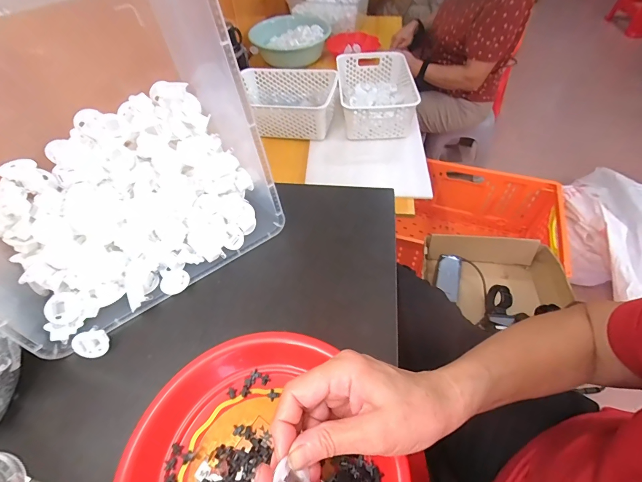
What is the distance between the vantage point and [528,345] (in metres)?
0.29

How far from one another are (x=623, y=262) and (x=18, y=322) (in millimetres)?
1275

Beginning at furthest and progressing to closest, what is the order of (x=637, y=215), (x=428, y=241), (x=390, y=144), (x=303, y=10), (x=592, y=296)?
(x=303, y=10), (x=592, y=296), (x=637, y=215), (x=390, y=144), (x=428, y=241)

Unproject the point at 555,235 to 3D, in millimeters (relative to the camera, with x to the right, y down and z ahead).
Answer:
(732, -18, 1039)

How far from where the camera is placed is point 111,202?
0.39 metres

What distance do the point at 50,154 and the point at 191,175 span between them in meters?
0.15

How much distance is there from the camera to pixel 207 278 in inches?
16.46

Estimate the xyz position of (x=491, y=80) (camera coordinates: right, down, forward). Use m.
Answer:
(0.602, -0.566, 1.171)

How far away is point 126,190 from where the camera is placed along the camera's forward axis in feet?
1.31

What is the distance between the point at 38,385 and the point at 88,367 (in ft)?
0.17

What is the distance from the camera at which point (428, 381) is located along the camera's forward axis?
23.5 centimetres

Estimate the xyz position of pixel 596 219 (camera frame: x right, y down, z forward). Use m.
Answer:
(0.849, -0.067, 1.025)

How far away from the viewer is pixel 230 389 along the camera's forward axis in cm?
32.5

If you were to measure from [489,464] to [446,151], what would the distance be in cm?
151.6

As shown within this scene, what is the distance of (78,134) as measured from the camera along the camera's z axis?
37.2 cm

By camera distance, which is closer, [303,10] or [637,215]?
[637,215]

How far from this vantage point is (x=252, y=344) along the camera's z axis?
13.22 inches

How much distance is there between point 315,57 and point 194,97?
39.77 inches

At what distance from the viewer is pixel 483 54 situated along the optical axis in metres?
1.02

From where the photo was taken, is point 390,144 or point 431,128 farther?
point 431,128

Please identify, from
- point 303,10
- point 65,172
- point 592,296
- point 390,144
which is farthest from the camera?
point 303,10

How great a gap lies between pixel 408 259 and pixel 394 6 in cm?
175.5
